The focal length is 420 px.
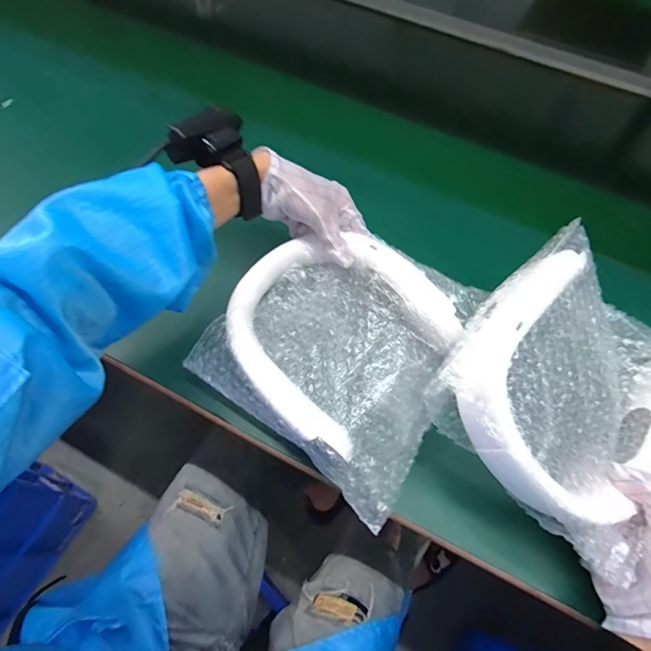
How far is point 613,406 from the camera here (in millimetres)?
340

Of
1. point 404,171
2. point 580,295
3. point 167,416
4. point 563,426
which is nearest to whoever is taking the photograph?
point 563,426

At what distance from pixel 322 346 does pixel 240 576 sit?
0.35 metres

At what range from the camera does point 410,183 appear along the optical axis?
608 mm

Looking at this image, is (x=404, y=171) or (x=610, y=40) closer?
(x=404, y=171)

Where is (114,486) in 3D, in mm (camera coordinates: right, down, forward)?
(-511, 391, 1017)

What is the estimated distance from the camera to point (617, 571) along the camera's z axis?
293 millimetres

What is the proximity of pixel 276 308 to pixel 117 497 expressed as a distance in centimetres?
84.6

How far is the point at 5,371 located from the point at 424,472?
333mm

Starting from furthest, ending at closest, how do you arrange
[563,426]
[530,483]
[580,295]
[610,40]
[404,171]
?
[610,40] > [404,171] > [580,295] > [563,426] > [530,483]

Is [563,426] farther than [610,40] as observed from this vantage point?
No

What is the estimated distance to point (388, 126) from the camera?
0.59 m

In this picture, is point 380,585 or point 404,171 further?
point 404,171

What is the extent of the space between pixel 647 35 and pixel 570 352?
4.460 ft

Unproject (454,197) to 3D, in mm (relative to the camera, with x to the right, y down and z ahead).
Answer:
(184, -181, 595)

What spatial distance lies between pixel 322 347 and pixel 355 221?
0.14m

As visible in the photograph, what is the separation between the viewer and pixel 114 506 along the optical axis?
3.270 feet

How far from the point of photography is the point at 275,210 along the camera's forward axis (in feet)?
1.34

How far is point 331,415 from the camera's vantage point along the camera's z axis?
35.0cm

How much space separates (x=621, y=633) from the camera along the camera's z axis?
303 mm

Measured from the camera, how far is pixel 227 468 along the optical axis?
1.988 ft

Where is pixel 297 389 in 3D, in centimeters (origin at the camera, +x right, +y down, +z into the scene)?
(-2.4, 5.5, 36.0)

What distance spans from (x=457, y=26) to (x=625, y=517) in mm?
881
